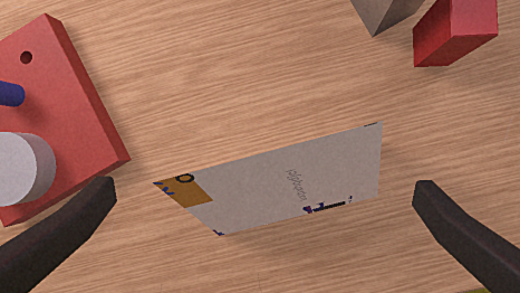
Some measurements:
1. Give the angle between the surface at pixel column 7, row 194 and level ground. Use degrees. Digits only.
0
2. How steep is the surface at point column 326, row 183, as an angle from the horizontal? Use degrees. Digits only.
60
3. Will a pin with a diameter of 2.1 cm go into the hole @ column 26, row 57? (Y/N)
N
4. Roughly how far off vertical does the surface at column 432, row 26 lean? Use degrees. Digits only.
0
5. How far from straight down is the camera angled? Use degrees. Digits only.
8
